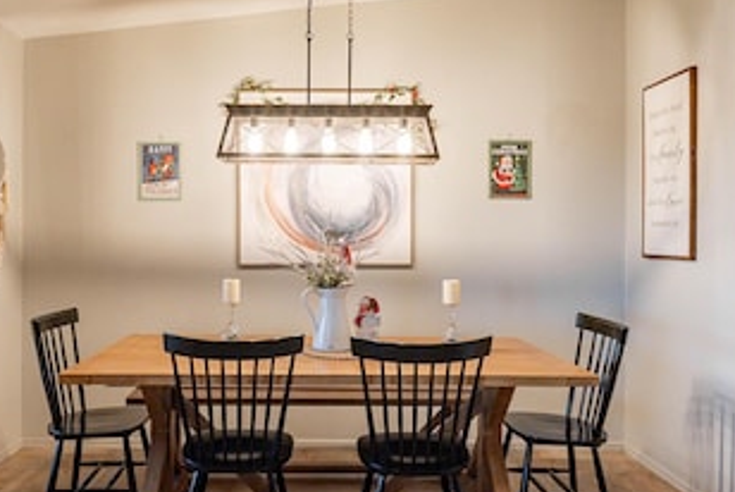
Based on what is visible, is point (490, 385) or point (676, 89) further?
point (676, 89)

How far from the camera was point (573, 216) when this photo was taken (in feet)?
15.0

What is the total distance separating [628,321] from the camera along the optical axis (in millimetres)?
4485

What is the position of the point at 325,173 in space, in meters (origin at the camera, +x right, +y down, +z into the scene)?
(-0.25, -0.44, 4.47)

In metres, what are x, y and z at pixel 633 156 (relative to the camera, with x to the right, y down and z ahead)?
(1.56, -0.53, 4.44)

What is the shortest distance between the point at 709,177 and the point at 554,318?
1.38 m

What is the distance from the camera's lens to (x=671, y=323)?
3948 millimetres

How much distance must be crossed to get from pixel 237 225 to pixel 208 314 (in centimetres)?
56

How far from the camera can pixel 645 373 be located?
14.1ft

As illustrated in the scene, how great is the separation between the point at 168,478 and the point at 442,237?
217cm

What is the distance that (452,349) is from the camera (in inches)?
107

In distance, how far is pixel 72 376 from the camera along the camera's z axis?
282 cm

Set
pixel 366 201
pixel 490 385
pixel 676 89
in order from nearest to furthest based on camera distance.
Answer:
1. pixel 490 385
2. pixel 676 89
3. pixel 366 201

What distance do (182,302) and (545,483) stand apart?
2314 millimetres

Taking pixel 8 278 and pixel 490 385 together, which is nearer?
pixel 490 385

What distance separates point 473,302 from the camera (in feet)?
14.9

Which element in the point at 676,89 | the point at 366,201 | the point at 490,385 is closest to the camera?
the point at 490,385

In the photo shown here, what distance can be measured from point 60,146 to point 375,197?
1.94 metres

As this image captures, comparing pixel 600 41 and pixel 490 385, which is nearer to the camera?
pixel 490 385

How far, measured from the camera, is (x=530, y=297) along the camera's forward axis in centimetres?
456

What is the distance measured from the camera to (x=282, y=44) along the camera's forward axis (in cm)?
450

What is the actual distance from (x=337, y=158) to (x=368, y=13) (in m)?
1.50

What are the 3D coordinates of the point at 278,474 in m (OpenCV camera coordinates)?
(-0.37, 0.92, 3.03)
